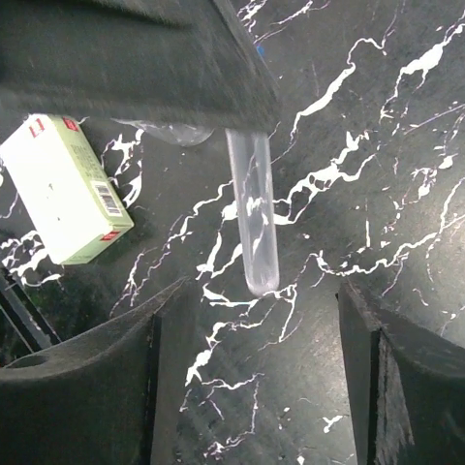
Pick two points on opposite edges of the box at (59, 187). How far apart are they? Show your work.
True span ~ 6.3 cm
Edge pixels: (25, 207), (100, 166)
Span in the image = sqrt((100 - 25)**2 + (207 - 166)**2) = 85 px
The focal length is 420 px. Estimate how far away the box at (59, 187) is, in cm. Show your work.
Distance from the camera = focal length * true span / span in the image = 420 * 6.3 / 85 = 31.1 cm
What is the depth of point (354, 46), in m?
0.286
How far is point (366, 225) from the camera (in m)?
0.278
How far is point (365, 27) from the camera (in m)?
0.284
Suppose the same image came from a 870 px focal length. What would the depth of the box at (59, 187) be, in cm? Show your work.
Distance from the camera = focal length * true span / span in the image = 870 * 6.3 / 85 = 64.5 cm
